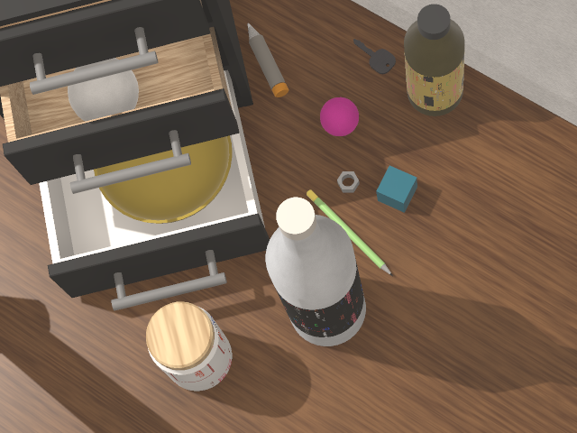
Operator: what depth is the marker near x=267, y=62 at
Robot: About 139 centimeters.
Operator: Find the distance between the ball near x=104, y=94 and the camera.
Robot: The ball near x=104, y=94 sits about 123 centimeters away.
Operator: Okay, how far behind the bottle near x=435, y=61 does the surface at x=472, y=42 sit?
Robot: Close to 82 centimeters.
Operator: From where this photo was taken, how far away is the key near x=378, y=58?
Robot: I'd say 139 centimeters.
